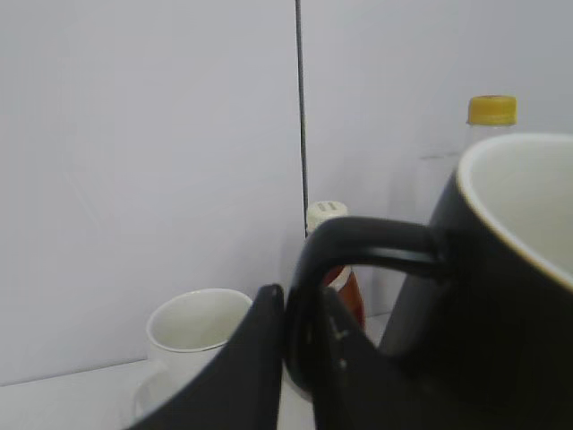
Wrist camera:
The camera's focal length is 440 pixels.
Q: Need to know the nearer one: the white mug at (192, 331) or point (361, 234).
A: Point (361, 234) is the nearer one.
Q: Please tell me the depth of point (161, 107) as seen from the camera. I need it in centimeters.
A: It's about 36.4 cm away.
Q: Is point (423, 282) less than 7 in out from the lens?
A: yep
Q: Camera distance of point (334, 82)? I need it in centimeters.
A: It's about 39.4 cm away.
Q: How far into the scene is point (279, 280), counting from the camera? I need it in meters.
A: The depth is 0.438 m.
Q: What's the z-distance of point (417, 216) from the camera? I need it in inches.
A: 18.0 in, roughly.
